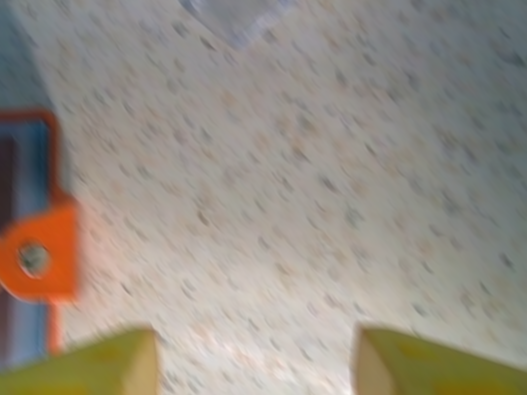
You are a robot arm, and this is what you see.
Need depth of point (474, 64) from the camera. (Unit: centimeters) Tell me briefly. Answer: Roughly 12.5 centimeters.
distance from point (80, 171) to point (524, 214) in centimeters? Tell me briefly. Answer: Approximately 14.3 centimeters.
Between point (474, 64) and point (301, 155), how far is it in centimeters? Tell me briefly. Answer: roughly 5.0 centimeters
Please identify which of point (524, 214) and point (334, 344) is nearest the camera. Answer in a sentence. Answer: It looks like point (524, 214) is nearer.
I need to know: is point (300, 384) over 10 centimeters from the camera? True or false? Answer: True.
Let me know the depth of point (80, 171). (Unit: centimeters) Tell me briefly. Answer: 18.4 centimeters or so.
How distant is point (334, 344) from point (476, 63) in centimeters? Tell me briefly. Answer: Roughly 8.3 centimeters in a straight line.
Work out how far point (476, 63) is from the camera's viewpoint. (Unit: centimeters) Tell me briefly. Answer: About 12.4 centimeters.
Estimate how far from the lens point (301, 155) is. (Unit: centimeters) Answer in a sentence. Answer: I'd estimate 14.6 centimeters.
